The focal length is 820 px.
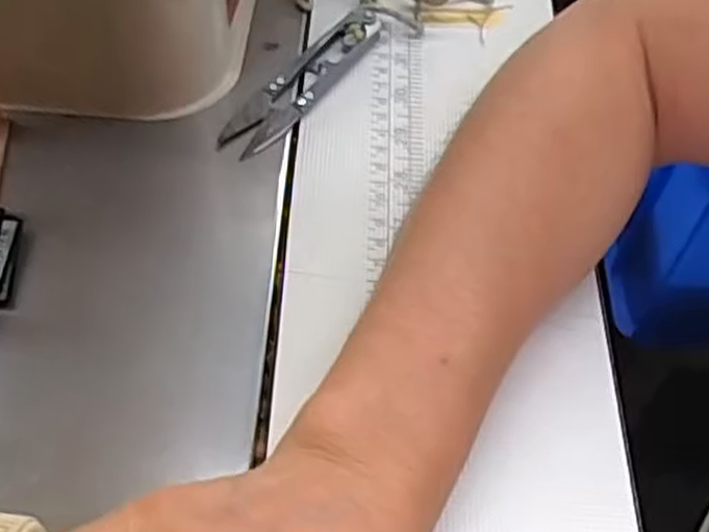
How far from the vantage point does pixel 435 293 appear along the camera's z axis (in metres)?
0.249

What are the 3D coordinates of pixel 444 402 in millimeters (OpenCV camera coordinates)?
(26, 39, 233)

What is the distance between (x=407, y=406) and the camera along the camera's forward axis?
0.231 meters

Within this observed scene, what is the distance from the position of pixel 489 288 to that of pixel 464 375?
3.0 centimetres

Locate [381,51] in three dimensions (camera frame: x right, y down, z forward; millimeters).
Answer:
(12, -98, 383)

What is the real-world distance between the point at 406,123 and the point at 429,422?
0.167m

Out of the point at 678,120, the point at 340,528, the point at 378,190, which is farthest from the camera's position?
the point at 378,190

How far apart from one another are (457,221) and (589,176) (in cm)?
5.4

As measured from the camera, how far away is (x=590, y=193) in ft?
0.931

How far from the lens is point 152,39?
33.7cm

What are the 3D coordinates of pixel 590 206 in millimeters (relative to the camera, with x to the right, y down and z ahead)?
(81, -20, 284)

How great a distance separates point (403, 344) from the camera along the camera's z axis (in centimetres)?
24.0

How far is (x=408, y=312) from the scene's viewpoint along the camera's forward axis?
0.246 meters

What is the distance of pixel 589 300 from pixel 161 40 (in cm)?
19.9

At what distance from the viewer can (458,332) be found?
0.794ft

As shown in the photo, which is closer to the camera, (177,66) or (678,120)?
(678,120)

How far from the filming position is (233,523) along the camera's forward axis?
190 mm

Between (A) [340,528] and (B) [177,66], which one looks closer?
(A) [340,528]

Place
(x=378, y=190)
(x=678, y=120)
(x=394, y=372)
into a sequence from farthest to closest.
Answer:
(x=378, y=190)
(x=678, y=120)
(x=394, y=372)

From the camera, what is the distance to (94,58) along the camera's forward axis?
1.099 ft

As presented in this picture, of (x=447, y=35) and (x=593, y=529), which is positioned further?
(x=447, y=35)

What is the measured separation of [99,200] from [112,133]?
34 mm

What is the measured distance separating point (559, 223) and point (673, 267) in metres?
0.290
